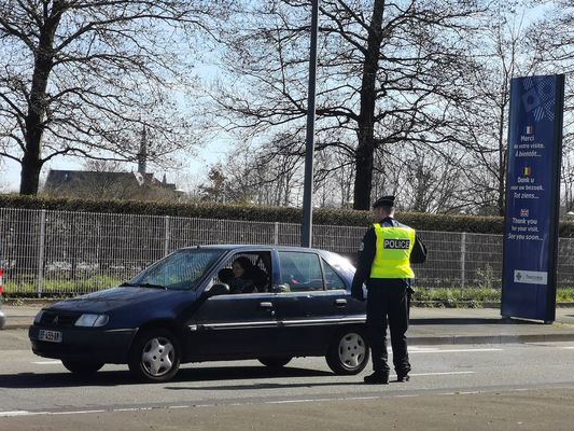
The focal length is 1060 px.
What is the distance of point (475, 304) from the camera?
1037 inches

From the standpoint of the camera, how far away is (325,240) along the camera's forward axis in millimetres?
25147

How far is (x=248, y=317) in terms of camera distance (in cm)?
1140

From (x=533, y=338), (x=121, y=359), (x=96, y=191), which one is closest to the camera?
(x=121, y=359)

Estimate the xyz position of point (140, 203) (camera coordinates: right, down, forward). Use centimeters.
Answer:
(-318, -27, 2313)

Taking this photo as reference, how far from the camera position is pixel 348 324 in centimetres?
1211

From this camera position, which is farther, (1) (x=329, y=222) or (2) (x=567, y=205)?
(2) (x=567, y=205)

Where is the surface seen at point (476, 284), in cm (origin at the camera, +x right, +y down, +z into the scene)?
(481, 176, 2695)

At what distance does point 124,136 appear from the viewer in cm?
2536

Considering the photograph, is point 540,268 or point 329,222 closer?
point 540,268

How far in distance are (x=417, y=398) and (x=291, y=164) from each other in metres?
21.1

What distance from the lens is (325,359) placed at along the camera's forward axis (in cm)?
1294

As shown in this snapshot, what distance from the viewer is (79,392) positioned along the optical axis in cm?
1008

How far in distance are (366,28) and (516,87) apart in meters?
8.39

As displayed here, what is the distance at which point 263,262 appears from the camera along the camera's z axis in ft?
39.1

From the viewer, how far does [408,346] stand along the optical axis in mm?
16635

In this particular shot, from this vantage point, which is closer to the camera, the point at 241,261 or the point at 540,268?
the point at 241,261

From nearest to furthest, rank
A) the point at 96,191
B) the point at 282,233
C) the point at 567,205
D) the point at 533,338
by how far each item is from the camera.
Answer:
the point at 533,338 < the point at 282,233 < the point at 96,191 < the point at 567,205

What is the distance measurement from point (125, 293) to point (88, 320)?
640mm

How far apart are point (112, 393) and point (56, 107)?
613 inches

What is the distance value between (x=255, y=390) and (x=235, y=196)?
25.9m

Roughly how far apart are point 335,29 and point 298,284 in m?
18.2

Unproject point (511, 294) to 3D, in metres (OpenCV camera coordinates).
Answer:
(4.57, 1.61, 21.64)
